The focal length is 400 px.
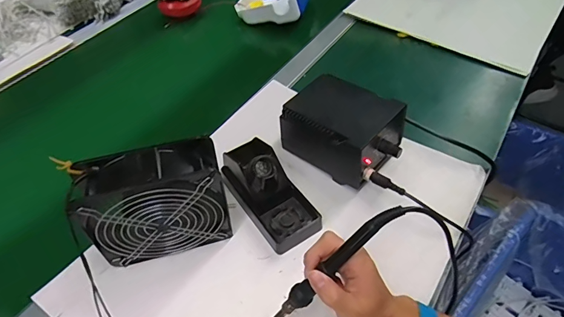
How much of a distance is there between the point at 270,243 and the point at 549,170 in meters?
1.009

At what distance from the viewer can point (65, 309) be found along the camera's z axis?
0.456 metres

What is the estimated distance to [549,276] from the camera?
72.2cm

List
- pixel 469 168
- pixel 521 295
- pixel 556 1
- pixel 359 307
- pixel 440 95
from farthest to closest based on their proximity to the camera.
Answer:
pixel 556 1 > pixel 521 295 > pixel 440 95 > pixel 469 168 > pixel 359 307

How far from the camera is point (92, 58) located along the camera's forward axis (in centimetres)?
73.2

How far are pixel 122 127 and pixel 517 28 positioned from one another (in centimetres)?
90.9

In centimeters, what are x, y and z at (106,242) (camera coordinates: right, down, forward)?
(-19.1, 9.2, 43.0)

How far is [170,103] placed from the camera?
0.799m

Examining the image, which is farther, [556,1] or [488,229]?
[556,1]

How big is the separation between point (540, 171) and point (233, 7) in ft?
3.247

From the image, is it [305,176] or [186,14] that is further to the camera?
[186,14]

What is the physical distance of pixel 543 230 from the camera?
694mm

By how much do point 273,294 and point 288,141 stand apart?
222 millimetres

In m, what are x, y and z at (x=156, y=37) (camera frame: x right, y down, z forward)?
(-0.253, -0.245, 0.801)

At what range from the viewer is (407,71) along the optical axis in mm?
733

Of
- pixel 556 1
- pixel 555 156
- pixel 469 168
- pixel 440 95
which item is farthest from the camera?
pixel 555 156

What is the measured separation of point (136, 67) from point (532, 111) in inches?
51.04

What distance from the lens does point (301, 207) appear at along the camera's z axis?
0.528 meters

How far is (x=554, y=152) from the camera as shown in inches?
43.79

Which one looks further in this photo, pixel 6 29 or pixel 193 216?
pixel 6 29

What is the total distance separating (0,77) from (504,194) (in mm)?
1370

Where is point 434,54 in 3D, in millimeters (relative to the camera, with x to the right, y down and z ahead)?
(285, -193, 739)

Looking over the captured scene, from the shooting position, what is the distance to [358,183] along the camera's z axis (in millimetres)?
537
